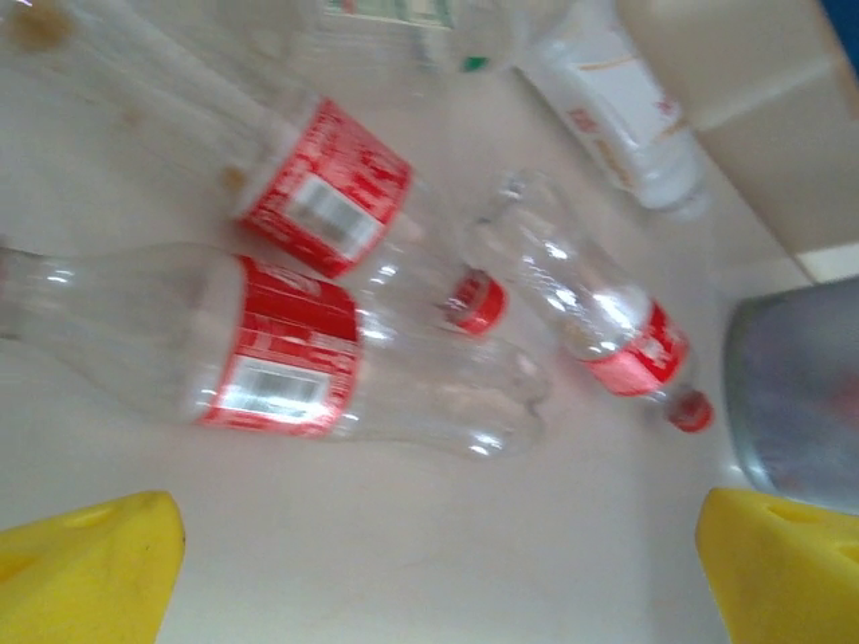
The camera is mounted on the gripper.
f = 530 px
If the hand keeps moving straight where it points, how far until the fingertips are level with the red cap at <693, 415>, in mm? Digits only. -> 241
How far apart sideways are the gripper tips and the red cap at <693, 415>, and in what direction, in mm? Digits only. Count right as positive. -> 184
